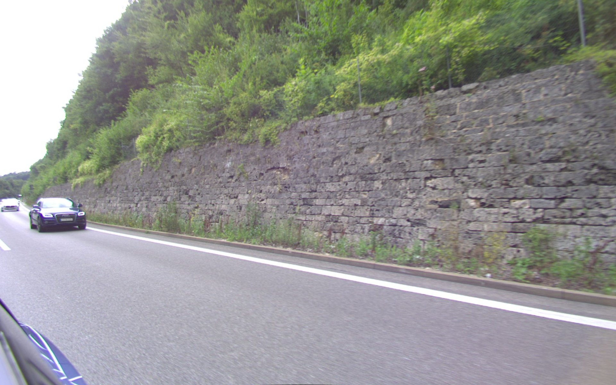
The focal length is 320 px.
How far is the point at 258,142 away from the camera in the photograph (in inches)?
456

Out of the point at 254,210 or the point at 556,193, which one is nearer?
the point at 556,193

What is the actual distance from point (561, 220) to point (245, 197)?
8.73 metres

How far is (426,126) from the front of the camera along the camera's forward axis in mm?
7442

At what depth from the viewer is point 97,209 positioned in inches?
929

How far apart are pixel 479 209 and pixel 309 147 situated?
5073 millimetres

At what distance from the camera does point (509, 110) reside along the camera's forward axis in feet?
21.1

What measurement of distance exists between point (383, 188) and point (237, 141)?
682 cm

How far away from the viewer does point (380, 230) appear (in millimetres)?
7507

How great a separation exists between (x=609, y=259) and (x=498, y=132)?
110 inches

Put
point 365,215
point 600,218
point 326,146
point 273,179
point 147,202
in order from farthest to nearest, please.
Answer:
point 147,202 → point 273,179 → point 326,146 → point 365,215 → point 600,218

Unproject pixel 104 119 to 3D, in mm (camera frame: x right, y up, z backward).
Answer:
(-23346, 8194, -37659)

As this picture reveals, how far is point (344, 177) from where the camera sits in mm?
8678

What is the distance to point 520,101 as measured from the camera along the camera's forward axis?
6.32 meters

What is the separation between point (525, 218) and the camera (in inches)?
230

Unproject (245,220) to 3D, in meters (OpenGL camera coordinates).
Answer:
(-1.97, -0.96, -10.90)

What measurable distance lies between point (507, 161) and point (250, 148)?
8201 mm

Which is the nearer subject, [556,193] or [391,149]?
[556,193]

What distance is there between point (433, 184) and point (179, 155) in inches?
493

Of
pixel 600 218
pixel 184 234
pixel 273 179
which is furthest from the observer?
pixel 184 234

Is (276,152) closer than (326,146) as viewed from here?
No

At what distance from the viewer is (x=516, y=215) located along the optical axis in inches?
233

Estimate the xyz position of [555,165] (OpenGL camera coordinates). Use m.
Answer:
(4.50, 0.46, -5.71)
